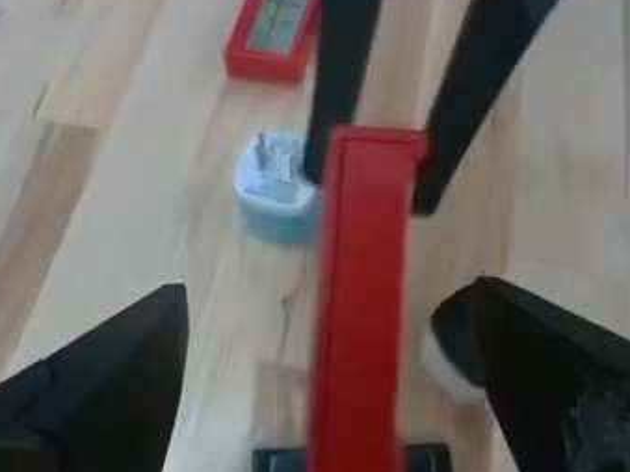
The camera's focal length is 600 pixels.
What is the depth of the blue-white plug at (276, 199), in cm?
23.0
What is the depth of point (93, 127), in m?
0.273
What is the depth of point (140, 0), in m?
0.308
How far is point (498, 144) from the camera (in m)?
0.253
